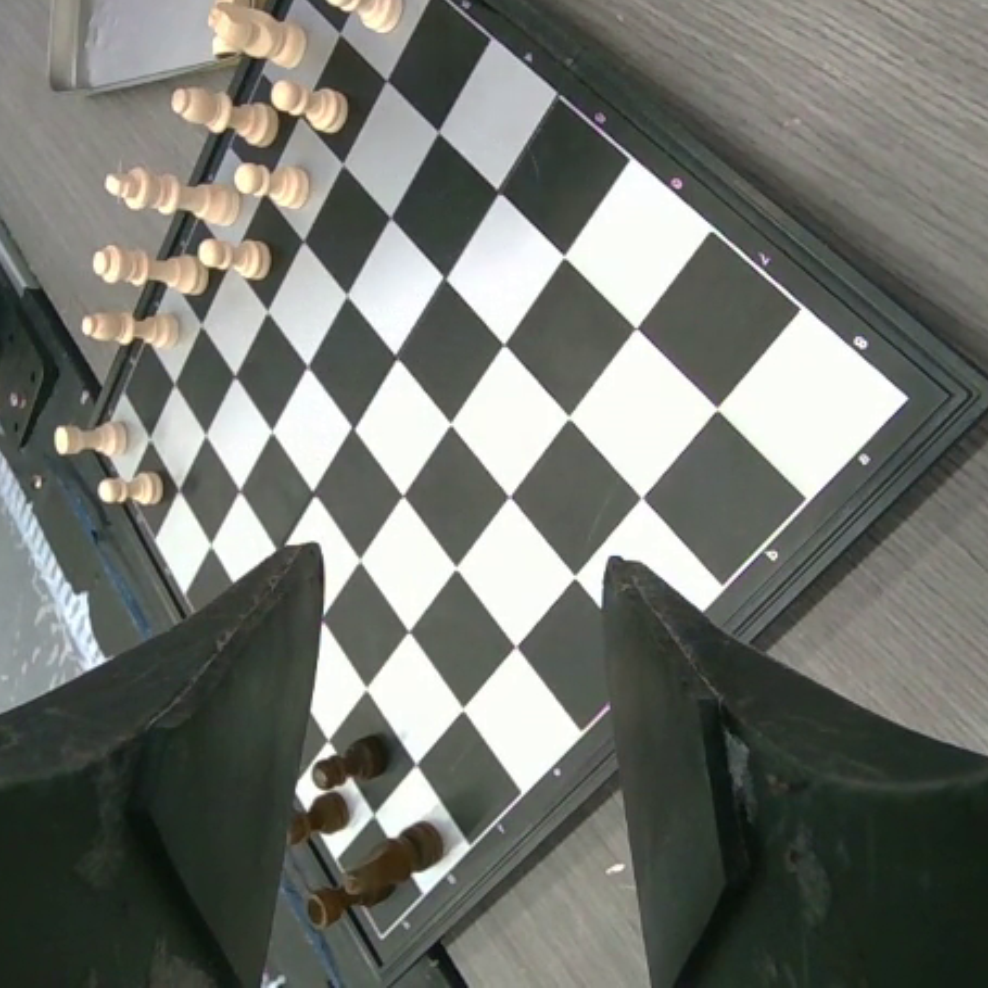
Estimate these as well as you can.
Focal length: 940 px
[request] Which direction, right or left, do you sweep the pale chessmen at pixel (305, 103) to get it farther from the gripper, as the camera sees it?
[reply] left
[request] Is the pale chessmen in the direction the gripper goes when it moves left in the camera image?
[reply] yes
